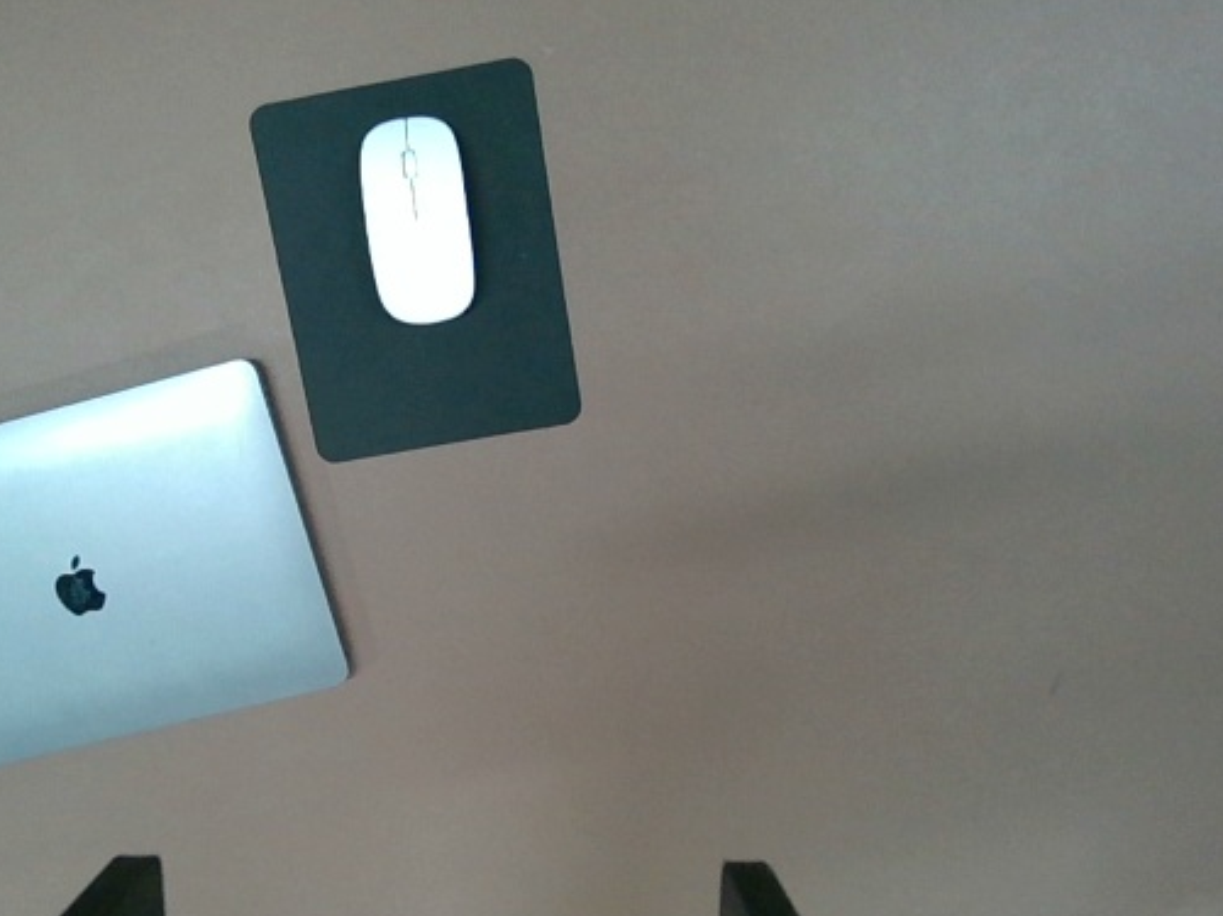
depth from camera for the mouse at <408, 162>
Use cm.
53.0

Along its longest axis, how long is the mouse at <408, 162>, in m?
0.115

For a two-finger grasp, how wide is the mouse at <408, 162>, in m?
0.057

